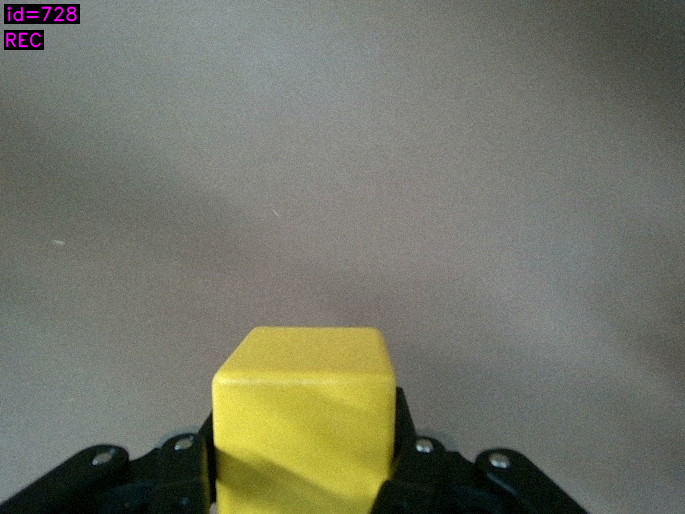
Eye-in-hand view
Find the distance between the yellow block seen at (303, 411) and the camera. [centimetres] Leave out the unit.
11.7
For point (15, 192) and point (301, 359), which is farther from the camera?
point (15, 192)
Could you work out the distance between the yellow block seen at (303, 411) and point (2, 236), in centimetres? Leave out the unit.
37.0
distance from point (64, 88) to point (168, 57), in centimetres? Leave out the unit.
8.9
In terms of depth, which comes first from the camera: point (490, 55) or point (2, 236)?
point (490, 55)
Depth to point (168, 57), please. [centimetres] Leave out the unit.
31.6
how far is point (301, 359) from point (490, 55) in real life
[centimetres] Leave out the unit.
27.9
